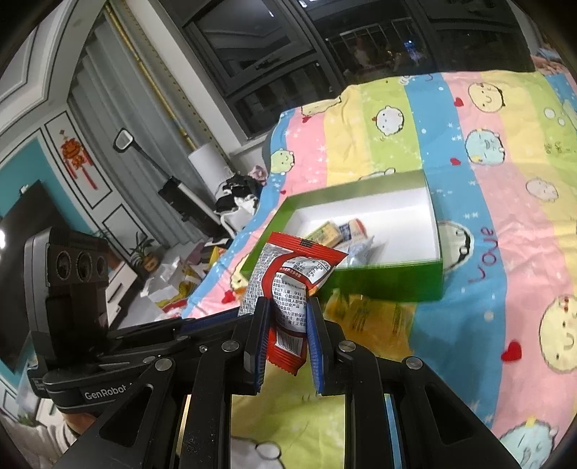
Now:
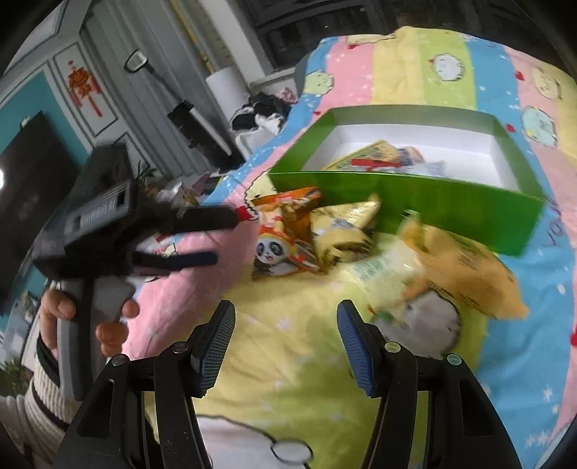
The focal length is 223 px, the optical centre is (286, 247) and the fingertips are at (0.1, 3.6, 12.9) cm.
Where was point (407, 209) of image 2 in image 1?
[333, 289]
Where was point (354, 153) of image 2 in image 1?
[310, 234]
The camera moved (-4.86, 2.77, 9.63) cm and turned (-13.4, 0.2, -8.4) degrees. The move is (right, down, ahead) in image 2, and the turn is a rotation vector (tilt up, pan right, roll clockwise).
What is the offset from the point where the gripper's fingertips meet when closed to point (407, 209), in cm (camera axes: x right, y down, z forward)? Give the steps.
Match in image 1: (333, 289)
Lens distortion: too large to triangulate
Depth by eye ≈ 16.6 cm
Right of the camera ≈ 10.2 cm
Down from the camera ≈ -3.2 cm
Offset = (right, down, depth) - fingertips = (10.2, -3.2, 16.6) - (0.1, 3.6, 12.9) = (10.1, -6.8, 3.7) cm
Between the fingers? no
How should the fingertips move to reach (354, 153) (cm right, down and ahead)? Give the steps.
Match in image 1: (310, 234)
Lens distortion: too large to triangulate
Depth by eye ≈ 26.8 cm
Right of the camera ≈ 9.0 cm
Down from the camera ≈ -12.5 cm
Offset = (right, down, depth) - fingertips = (9.0, -12.5, 26.8) - (0.1, 3.6, 12.9) = (8.9, -16.1, 13.9) cm
Between the fingers? no
